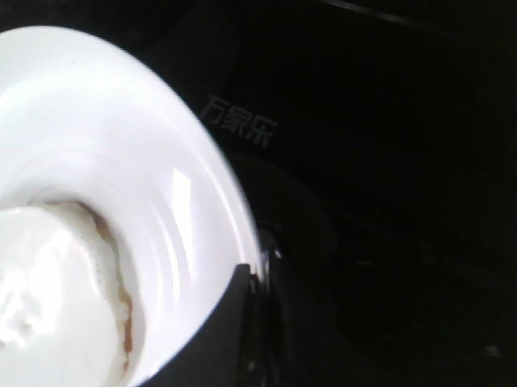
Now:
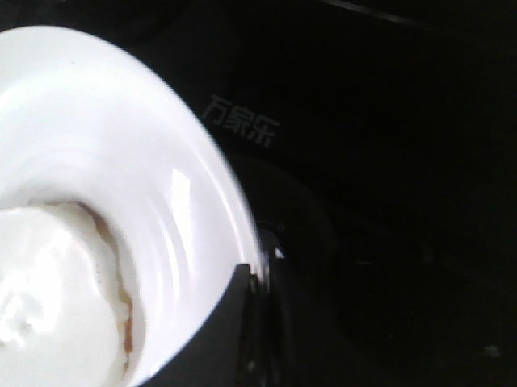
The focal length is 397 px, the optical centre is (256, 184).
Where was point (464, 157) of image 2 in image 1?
[463, 157]
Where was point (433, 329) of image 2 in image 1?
[432, 330]
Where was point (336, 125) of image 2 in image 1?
[334, 125]
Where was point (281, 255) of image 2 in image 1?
[279, 255]
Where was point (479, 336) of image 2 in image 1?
[478, 338]
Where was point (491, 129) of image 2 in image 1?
[490, 128]
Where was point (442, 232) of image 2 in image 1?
[441, 232]
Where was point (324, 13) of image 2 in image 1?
[322, 13]
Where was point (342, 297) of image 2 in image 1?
[340, 298]
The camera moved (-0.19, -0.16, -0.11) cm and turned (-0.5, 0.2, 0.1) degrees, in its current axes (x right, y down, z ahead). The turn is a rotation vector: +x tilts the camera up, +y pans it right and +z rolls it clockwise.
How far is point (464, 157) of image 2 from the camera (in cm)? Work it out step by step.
Same point in image 1: (463, 157)
Lens distortion: small
Corrected for the turn = (463, 157) rotated by (0.5, -0.2, -0.1) degrees = (461, 153)
Parallax in y = 153 - 157 = -4 px, too small to triangulate
Estimated depth ≈ 18.0 cm
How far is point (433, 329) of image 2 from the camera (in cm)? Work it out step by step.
Same point in image 1: (432, 330)
Lens distortion: small
Corrected for the turn = (432, 330) rotated by (0.5, -0.2, -0.1) degrees = (430, 326)
Parallax in x = 430 - 433 = -3 px, too small to triangulate
Estimated depth ≈ 17.3 cm
